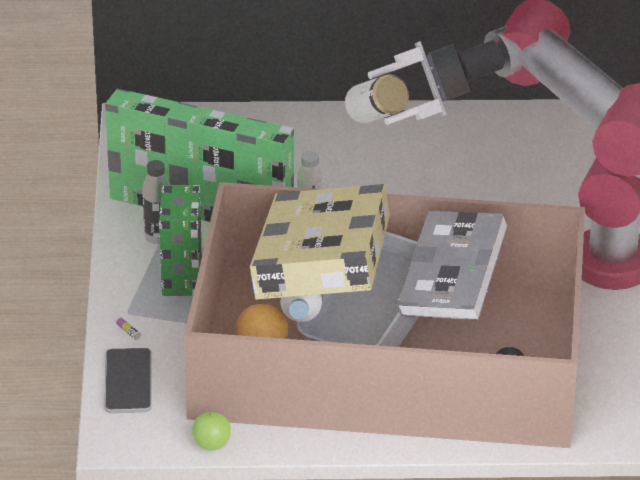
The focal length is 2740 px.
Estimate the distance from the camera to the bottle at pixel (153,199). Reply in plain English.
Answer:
15.0 feet.
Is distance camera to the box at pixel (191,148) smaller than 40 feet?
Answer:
yes
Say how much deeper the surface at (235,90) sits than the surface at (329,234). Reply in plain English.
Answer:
Just about 2.3 feet.
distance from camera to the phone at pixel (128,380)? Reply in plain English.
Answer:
Estimated at 14.3 feet.
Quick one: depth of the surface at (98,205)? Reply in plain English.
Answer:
It's roughly 15.5 feet from the lens.
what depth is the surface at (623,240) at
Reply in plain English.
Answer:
The depth is 14.8 feet.
